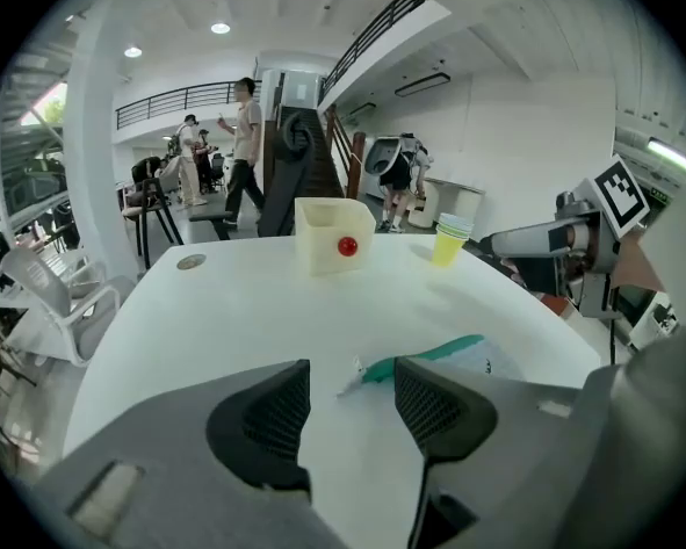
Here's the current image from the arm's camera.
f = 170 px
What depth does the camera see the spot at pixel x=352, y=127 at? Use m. Approx. 4.546 m
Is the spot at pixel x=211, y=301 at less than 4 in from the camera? No
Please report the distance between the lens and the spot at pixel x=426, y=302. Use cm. Approx. 25.6 cm
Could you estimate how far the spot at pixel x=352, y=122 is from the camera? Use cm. Approx. 444.4 cm
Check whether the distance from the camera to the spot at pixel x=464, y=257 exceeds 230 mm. Yes
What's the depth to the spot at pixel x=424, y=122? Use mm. Approx. 2421 mm
